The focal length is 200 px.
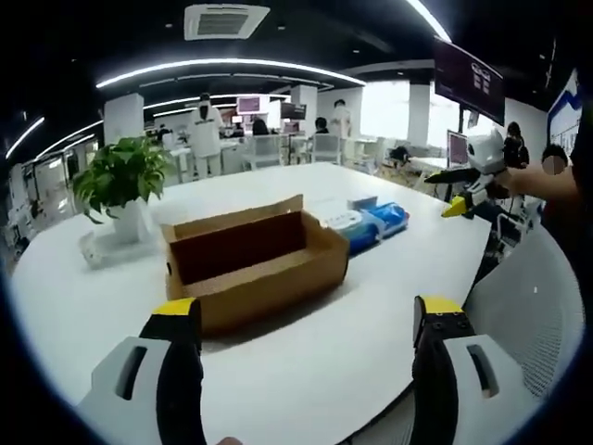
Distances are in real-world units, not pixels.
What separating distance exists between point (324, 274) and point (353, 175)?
0.869 m

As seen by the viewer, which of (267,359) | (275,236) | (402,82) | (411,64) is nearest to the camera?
(267,359)

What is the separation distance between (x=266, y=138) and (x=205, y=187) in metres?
1.989

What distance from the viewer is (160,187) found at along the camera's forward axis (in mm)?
456

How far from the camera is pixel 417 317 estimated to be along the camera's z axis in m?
0.086

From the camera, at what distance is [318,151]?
10.274 ft

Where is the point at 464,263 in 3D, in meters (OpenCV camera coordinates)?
(0.410, 0.125, 0.368)

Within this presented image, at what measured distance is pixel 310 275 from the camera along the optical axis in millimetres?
291

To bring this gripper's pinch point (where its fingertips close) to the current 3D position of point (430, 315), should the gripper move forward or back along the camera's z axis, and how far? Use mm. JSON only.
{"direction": "back", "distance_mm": 48}

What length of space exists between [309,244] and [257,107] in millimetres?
3486

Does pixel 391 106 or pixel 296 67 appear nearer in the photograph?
pixel 296 67

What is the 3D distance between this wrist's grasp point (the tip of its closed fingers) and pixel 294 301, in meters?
0.192

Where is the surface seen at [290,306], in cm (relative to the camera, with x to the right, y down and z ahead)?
(-2.3, 14.8, 29.4)

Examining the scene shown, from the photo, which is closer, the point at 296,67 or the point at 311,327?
the point at 311,327

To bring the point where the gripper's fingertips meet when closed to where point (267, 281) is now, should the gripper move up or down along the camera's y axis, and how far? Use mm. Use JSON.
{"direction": "down", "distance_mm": 37}

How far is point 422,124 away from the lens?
4098 millimetres

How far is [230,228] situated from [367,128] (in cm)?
610.4

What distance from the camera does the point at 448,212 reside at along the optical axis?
0.828 ft

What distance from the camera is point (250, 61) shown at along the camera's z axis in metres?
3.253

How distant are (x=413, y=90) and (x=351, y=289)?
577.2 centimetres

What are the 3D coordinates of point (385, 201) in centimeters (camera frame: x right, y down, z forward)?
(32.3, -5.3, 73.5)

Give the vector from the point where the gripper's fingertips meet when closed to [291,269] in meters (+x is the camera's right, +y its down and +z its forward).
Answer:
(-0.016, 0.024, 0.137)

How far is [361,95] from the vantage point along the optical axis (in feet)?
17.163

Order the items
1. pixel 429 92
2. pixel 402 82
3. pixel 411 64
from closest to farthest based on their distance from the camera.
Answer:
1. pixel 411 64
2. pixel 429 92
3. pixel 402 82

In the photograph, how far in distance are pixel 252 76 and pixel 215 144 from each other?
3639 millimetres

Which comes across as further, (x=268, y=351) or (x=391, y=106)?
(x=391, y=106)

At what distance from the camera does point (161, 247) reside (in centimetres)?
41.7
